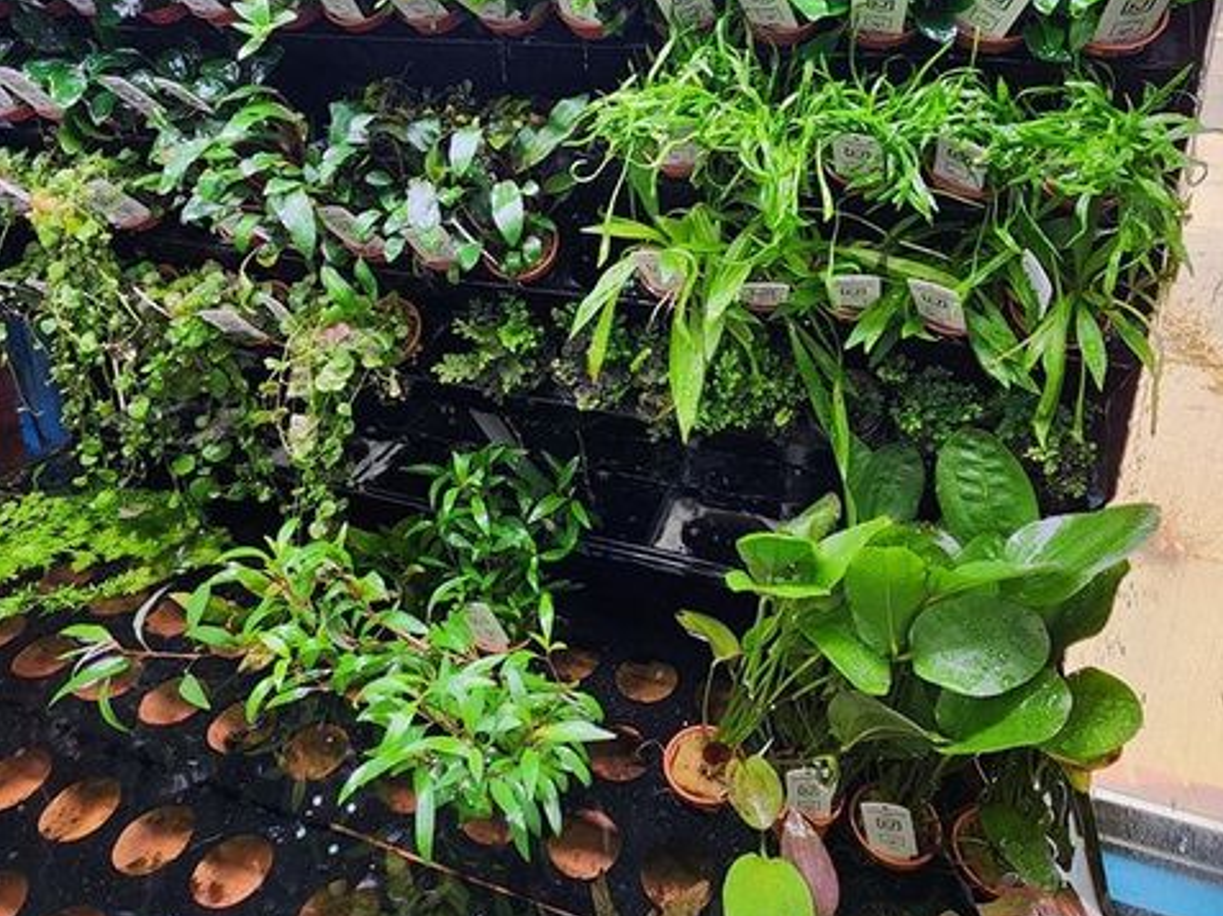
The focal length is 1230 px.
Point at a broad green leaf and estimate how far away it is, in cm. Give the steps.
Location: (1006, 717)
Edges: (944, 732), (1067, 699)
Apparent size = sqrt((1067 - 944)^2 + (732 - 699)^2) = 127 px
Physical size: about 5.6 cm
Distance = focal length * physical size / apparent size = 1230 * 5.6 / 127 = 54.2 cm
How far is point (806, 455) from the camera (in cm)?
73.5
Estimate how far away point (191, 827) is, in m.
0.647
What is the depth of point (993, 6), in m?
0.577
